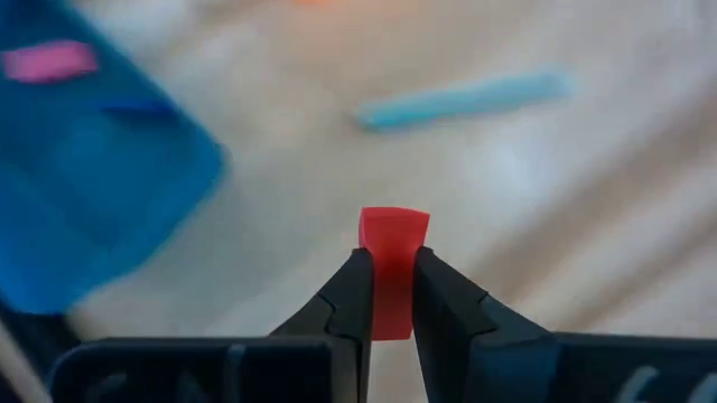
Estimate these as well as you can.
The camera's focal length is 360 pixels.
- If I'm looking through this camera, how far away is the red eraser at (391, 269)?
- 3.9 inches.
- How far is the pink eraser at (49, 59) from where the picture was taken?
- 9.2 inches.
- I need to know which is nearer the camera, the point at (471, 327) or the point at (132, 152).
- The point at (471, 327).
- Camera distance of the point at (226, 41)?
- 9.3 inches.
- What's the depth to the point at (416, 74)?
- 9.3 inches.
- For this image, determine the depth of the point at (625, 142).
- 9.3 inches.
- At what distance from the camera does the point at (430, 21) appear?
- 9.3 inches.
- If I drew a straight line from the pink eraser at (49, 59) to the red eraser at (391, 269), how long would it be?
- 10.7 inches.
